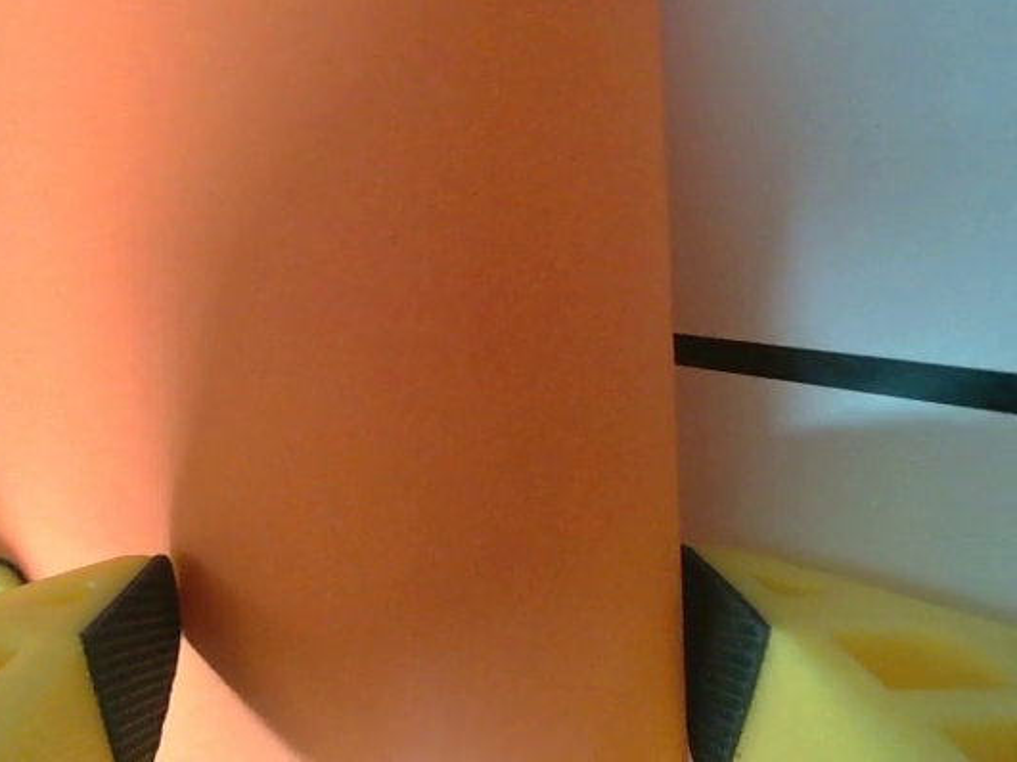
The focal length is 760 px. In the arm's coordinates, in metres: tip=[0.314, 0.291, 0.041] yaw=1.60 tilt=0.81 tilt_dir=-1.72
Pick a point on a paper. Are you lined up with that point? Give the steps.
Paper: pixel (311, 265)
Going straight down, the gripper lands at: (420, 589)
Offset right in the image ≈ -0.007 m
Offset up in the image ≈ 0.042 m
Image right, in the arm's axes = (cos(yaw), sin(yaw)) = (cos(1.60), sin(1.60)) = (-0.029, 1.000)
Image up, in the arm's axes = (-sin(yaw), cos(yaw)) = (-1.000, -0.029)
Move = offset right · image right + offset up · image up = -0.007 · (-0.029, 1.000) + 0.042 · (-1.000, -0.029) = (-0.042, -0.008) m
Goal = tip + move = (0.314, 0.291) + (-0.042, -0.008) = (0.272, 0.283) m
Distance to move = √((-0.042)² + (-0.008)²) = 0.043 m
Lined up (within 0.02 m)? 0.043 ≥ 0.02, so no
